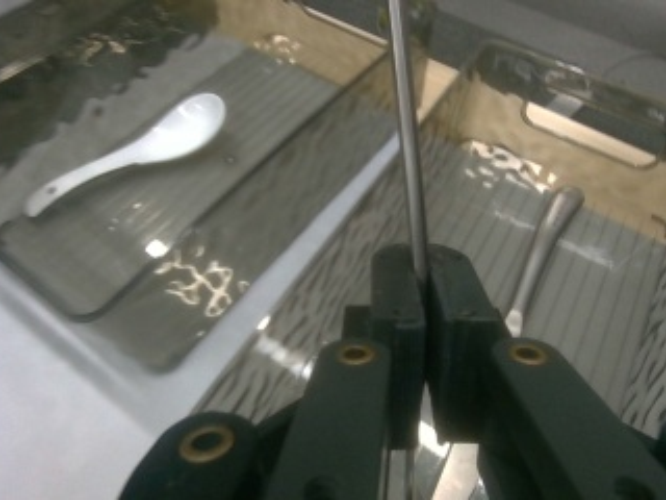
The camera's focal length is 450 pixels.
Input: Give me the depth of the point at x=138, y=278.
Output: 0.182 m.
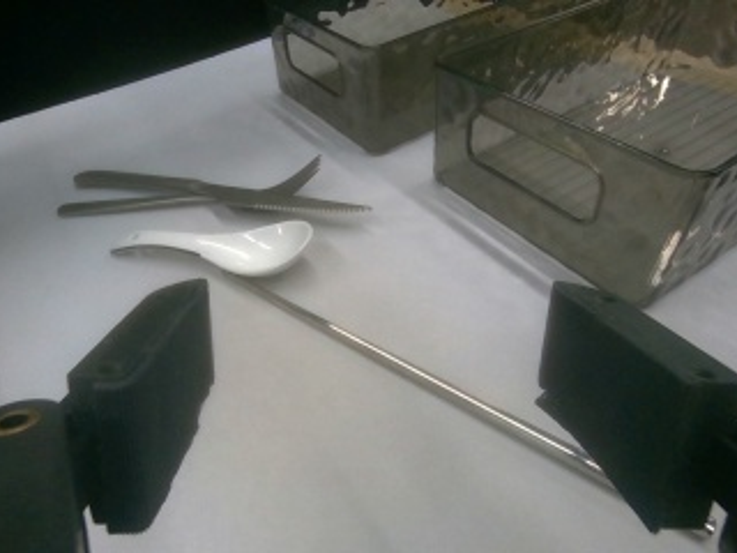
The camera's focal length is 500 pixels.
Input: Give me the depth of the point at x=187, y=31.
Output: 0.917 m.
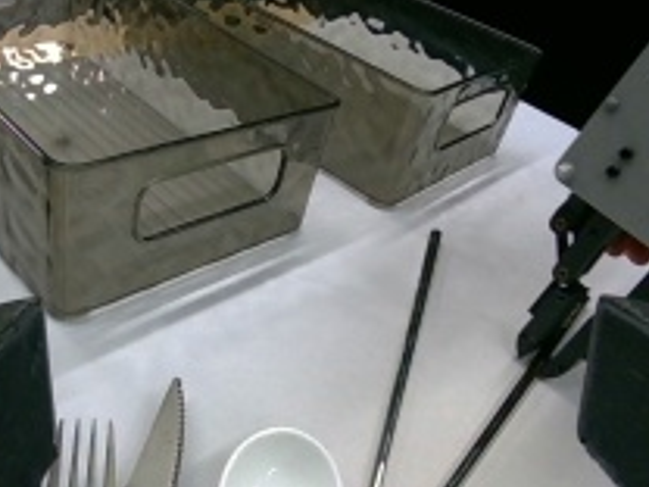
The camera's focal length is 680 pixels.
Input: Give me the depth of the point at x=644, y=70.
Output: 0.225 m.
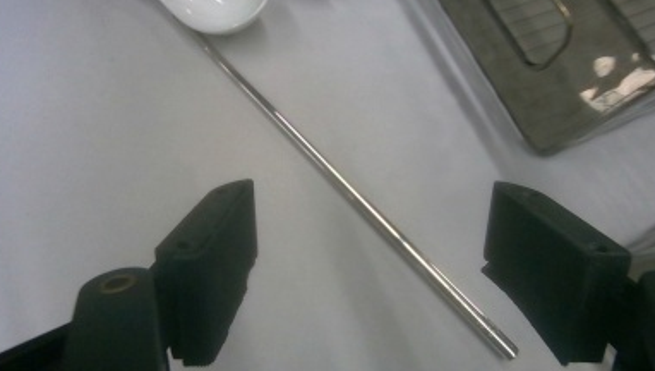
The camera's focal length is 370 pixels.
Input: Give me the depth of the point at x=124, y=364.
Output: 0.049 m.
